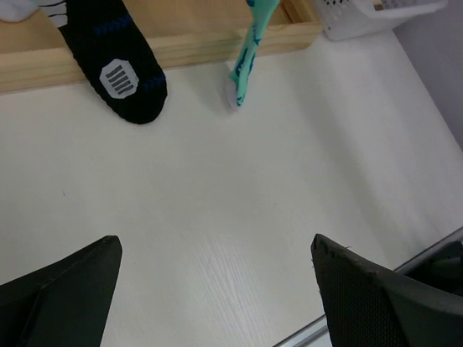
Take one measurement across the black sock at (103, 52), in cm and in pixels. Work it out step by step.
Real size ~ 8.3 cm
Opposite edges: (81, 68), (138, 30)
Size in the image = sqrt((138 - 81)**2 + (68 - 30)**2) = 69 px
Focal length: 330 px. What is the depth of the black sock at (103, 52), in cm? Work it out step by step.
Depth = focal length * real size / size in the image = 330 * 8.3 / 69 = 39.7 cm
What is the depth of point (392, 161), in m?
0.593
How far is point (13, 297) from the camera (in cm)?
8.0
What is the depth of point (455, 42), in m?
0.669
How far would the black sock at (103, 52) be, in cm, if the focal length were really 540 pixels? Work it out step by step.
Depth = focal length * real size / size in the image = 540 * 8.3 / 69 = 65.0 cm
